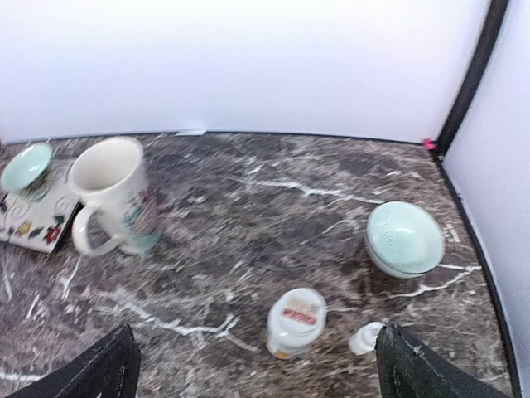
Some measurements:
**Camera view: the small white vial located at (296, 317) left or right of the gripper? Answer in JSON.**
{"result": "right"}

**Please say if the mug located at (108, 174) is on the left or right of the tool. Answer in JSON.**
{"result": "left"}

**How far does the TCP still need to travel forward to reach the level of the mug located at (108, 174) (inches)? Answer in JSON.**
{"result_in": 9.7}

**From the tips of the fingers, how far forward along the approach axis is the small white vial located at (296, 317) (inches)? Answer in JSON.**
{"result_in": 3.6}

